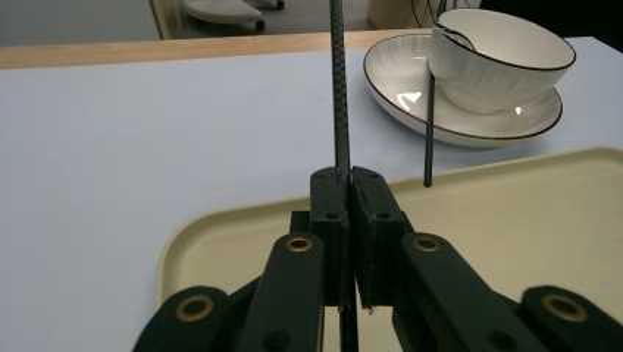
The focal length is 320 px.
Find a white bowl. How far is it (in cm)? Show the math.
Location: (494, 77)
Opposite edges: (432, 43), (554, 84)
Apparent size = sqrt((554 - 432)**2 + (84 - 43)**2) = 129 px
Real size ~ 10.0 cm
Depth = focal length * real size / apparent size = 320 * 10.0 / 129 = 24.8 cm
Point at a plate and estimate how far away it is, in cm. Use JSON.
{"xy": [397, 57], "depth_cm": 34.7}
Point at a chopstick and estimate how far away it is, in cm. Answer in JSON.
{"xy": [431, 77], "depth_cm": 29.3}
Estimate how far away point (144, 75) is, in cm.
32.1
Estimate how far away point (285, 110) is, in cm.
29.6
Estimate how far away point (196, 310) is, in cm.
5.8
